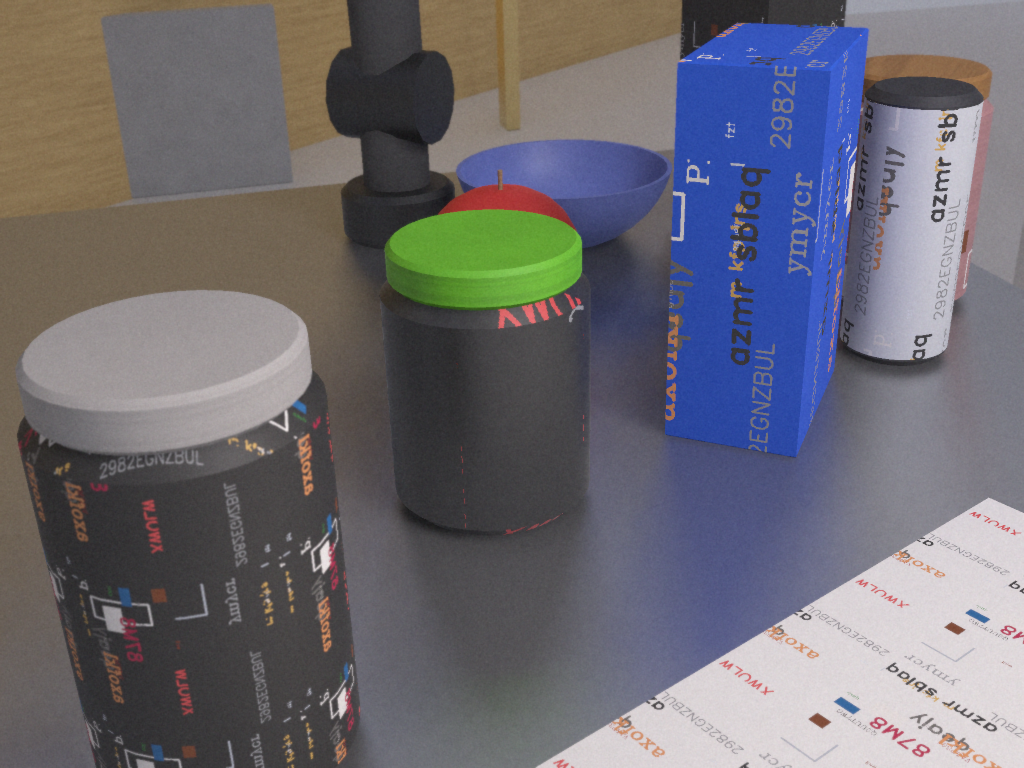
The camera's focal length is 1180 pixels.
Assess if the box located at 760,230 is at a larger distance from the camera than the jar located at 193,531. True or false?
Answer: True
Which of these is closer to the viewer: the bowl located at 578,179 or point 33,653?
Answer: Point 33,653
Depth reading at point 599,445, in cm?
Answer: About 52.5 centimetres
Check whether the distance from the camera to point 59,155 is below 380 centimetres. True or false?
Answer: True
Is point 538,492 located more distant from the camera compared to point 94,295? True or false?
Answer: False
Nearer to camera: point 494,227, or point 225,409?
Answer: Point 225,409
Let me check the distance from the bowl located at 578,179 to point 494,227. Answer in cm.
Answer: About 38.3 centimetres
